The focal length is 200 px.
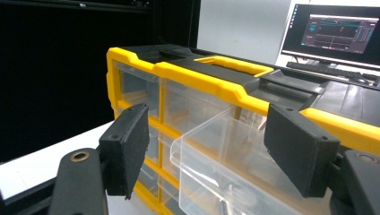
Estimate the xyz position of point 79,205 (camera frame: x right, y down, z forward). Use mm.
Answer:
(-27, 24, 46)

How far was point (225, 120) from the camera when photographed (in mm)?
197

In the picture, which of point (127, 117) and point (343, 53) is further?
point (343, 53)

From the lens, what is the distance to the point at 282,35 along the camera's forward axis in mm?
1440

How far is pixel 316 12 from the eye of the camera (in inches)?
51.83

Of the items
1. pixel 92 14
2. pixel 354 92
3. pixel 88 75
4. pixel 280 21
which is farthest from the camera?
pixel 280 21

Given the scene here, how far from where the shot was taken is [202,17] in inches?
68.34

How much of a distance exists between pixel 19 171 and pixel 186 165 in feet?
1.764

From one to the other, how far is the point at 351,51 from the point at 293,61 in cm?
34.4

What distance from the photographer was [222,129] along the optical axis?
0.649ft

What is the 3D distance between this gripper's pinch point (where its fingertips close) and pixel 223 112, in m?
0.084

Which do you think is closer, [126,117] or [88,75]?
[126,117]

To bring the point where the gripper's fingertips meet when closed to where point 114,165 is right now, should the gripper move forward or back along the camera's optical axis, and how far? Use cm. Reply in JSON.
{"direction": "back", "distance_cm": 4.2}

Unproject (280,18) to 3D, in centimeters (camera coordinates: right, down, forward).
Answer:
(66.3, -64.9, 141.8)

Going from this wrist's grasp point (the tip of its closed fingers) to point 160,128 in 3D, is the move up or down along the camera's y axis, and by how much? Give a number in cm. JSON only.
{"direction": "down", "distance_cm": 2.8}

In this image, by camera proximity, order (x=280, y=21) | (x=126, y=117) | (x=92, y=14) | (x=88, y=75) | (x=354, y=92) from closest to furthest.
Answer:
(x=126, y=117) → (x=354, y=92) → (x=92, y=14) → (x=88, y=75) → (x=280, y=21)

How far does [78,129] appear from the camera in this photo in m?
1.326

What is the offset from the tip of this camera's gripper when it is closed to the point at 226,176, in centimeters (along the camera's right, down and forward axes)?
(1.4, 3.8, 1.1)

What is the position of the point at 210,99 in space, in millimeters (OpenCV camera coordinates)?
(24, -8, 228)

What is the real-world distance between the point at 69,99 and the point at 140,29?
697 mm

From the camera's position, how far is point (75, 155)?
0.210ft

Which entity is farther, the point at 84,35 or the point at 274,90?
the point at 84,35

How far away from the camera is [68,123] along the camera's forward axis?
4.113 ft

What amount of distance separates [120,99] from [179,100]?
0.526ft

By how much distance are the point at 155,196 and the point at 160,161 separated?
0.112m

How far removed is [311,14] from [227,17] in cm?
60.7

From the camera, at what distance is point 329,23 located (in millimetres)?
1299
